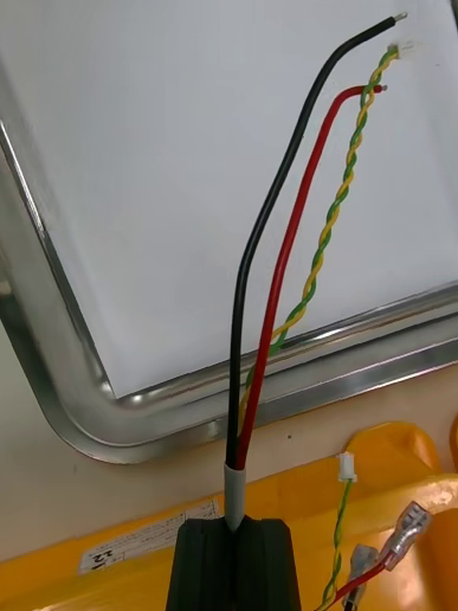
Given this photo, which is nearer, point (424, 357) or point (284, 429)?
point (424, 357)

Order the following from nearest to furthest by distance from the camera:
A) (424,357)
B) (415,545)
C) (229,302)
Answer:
(424,357), (229,302), (415,545)

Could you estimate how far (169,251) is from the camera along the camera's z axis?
227 mm

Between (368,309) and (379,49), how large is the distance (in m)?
0.121

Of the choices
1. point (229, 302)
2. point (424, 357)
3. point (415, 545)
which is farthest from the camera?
point (415, 545)

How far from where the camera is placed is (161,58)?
0.686 feet

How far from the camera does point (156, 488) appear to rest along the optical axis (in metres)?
0.254

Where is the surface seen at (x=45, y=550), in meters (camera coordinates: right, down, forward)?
(-0.101, 0.135, 0.257)

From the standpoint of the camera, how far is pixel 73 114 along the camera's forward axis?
0.213 metres

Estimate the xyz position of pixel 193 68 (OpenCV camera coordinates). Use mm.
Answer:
(-16, -107, 210)

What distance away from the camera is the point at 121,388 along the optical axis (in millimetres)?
240

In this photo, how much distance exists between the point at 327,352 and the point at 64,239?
0.138 m

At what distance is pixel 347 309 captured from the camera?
0.766 feet

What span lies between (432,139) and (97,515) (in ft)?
0.853

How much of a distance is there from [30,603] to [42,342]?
109 millimetres

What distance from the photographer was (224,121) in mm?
215

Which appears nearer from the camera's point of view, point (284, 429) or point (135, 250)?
point (135, 250)

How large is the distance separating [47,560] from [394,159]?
0.266 meters

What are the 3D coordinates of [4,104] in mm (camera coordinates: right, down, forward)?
(-102, -91, 212)

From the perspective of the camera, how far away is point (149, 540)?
0.718ft

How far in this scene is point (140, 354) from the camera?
23.7 centimetres

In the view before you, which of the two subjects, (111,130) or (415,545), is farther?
(415,545)

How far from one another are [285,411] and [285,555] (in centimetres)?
12.2
